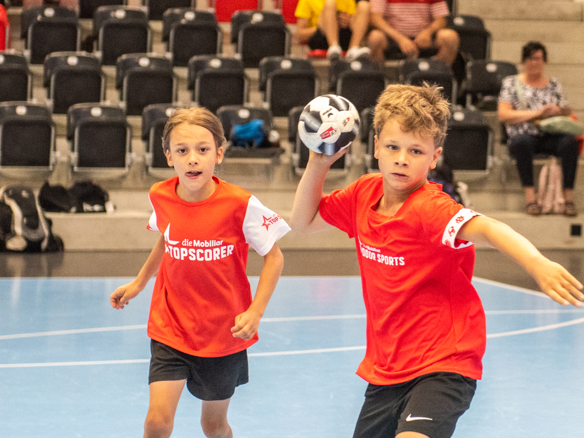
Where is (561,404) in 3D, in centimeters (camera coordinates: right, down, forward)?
(124, 86, 692)

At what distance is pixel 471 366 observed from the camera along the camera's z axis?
4.17 meters

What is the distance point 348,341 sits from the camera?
9201 millimetres

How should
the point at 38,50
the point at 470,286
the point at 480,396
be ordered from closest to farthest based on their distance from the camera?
the point at 470,286 < the point at 480,396 < the point at 38,50

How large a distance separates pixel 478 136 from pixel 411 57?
86.2 inches

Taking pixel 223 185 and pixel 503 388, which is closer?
pixel 223 185

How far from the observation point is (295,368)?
8.01 m

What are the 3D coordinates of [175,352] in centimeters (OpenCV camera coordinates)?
(-39, 44, 500)

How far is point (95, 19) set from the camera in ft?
67.7

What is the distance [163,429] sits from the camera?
15.4 ft

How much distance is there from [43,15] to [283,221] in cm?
1614

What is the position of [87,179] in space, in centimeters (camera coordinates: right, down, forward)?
(-243, -47, 1790)

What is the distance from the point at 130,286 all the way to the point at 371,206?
3.96 ft

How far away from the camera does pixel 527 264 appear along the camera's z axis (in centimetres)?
344

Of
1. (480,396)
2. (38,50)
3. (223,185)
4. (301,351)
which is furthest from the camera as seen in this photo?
(38,50)

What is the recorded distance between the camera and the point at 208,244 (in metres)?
5.02

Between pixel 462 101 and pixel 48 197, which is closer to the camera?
pixel 48 197

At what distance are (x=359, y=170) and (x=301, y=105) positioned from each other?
44.6 inches

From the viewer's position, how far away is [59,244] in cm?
1624

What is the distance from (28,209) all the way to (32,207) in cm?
8

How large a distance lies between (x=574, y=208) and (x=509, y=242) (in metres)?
14.5

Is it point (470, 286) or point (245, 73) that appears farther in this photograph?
point (245, 73)

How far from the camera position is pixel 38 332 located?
936cm
